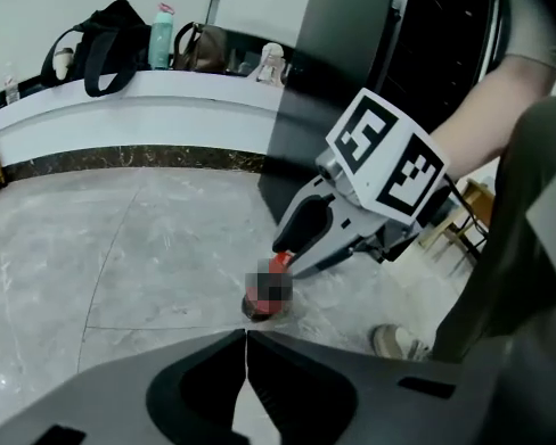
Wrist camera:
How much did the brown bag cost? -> I can't tell what the brown bag cost from a photo.
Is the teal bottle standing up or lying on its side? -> The teal bottle is standing upright.
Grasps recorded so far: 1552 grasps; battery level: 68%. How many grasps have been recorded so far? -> 1552 grasps have been recorded so far.
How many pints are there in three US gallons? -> There are 24 US pints in three US gallons.
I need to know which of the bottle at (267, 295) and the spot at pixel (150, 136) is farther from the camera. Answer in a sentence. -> That's the spot at pixel (150, 136).
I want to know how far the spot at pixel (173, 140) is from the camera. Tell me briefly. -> 24.0 inches.
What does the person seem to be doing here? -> They seem to be using a hand-held gripper to pick up or put down a red item near the floor.
